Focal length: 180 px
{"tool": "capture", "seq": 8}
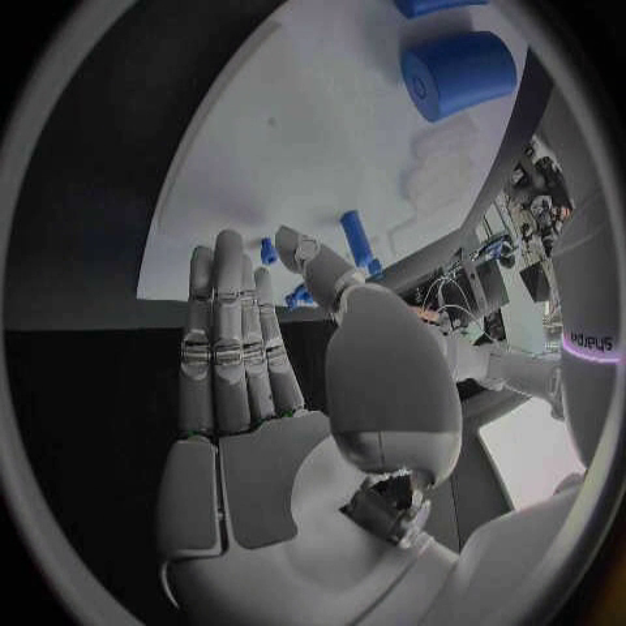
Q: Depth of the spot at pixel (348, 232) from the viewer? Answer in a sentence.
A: It's about 13.7 cm away.
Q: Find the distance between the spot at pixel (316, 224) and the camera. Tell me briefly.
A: About 15.7 cm from the camera.
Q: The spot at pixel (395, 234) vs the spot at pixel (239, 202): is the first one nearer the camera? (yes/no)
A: No.
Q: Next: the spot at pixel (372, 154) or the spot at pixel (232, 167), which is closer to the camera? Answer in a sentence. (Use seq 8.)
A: The spot at pixel (232, 167) is the nearer one.
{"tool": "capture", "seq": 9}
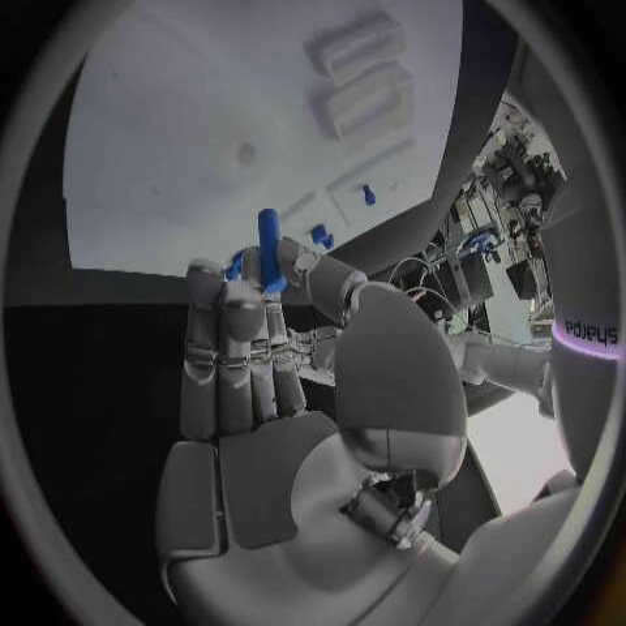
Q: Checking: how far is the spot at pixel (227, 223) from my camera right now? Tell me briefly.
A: 17.9 cm.
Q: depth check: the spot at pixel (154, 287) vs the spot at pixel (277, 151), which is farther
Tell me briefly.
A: Looks like the spot at pixel (154, 287).
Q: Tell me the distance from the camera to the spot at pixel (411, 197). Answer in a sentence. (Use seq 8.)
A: The spot at pixel (411, 197) sits about 15.6 cm away.
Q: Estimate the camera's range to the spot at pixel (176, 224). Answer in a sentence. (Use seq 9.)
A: I'd say 14.2 cm.
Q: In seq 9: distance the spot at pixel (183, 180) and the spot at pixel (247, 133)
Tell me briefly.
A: approx 6.2 cm
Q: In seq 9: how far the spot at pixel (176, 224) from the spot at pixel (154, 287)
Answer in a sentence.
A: I'd say 14.7 cm.
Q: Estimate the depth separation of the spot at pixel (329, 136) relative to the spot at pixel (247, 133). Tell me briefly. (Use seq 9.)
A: Something like 2.4 cm.
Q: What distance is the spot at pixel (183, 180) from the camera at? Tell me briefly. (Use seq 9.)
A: About 10.7 cm.
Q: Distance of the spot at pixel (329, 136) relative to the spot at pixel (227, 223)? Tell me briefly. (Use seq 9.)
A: Roughly 13.1 cm.
